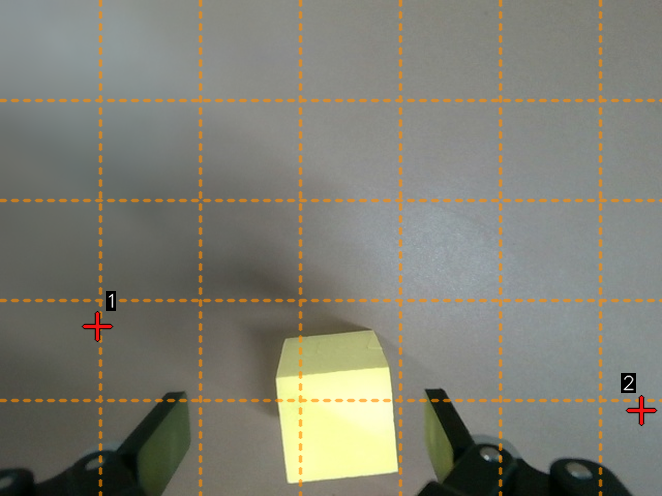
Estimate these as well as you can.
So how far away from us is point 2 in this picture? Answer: 27.6 centimetres
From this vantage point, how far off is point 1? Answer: 26.3 centimetres
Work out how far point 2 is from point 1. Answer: 37.6 centimetres
